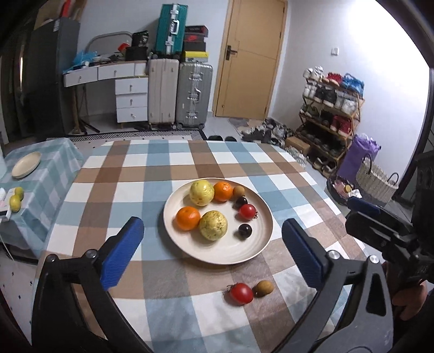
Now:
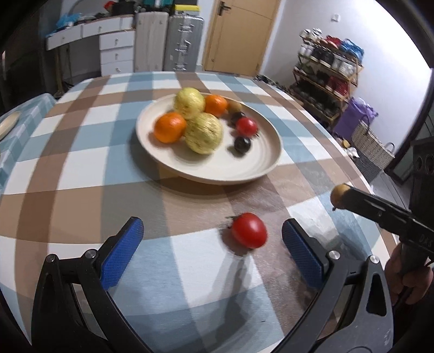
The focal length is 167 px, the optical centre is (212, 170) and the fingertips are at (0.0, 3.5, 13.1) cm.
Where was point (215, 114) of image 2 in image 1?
[223, 200]
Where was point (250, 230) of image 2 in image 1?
[242, 294]
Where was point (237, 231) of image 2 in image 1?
[233, 294]
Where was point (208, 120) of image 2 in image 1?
[216, 219]
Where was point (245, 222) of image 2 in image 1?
[238, 290]
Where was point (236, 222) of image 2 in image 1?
[233, 289]
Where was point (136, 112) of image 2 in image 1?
[159, 194]
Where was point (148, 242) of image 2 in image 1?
[175, 299]
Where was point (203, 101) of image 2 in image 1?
[212, 192]
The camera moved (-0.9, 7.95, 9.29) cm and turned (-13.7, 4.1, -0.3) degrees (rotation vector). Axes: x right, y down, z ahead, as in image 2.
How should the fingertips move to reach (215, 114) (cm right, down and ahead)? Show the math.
In image 1: (223, 200)
Lens distortion: small
Corrected for the turn = (223, 200) rotated by (13.7, -4.1, 0.3) degrees = (211, 160)
Disparity in y = 160 - 114 = 46 px
Pixels from centre = 160 - 170 = -10 px
Depth = (focal length × move down - pixels from centre × move ahead) / disparity = (167 × 7.95 - (-10) × 9.29) / 46 = (1327.65 - (-92.9)) / 46 = 1420.55 / 46 = 30.9 cm
Right of the camera ≈ 0.5 cm
Down from the camera ≈ -10.7 cm
From the fingertips = (right, down, depth) - fingertips = (0.5, -10.7, 30.9) - (0.0, 3.5, 13.1) = (0.5, -14.2, 17.8) cm
If I closed now, would that point be between the fingertips? no
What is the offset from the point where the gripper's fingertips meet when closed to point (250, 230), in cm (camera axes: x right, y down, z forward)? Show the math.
In image 1: (242, 294)
Lens distortion: too large to triangulate
Depth ≈ 14.8 cm
Right of the camera ≈ 3.6 cm
Down from the camera ≈ 5.7 cm
From the fingertips = (right, down, depth) - fingertips = (3.6, 5.7, 14.8) - (0.0, 3.5, 13.1) = (3.6, 2.2, 1.7) cm
If I closed now, would that point be between the fingertips? no
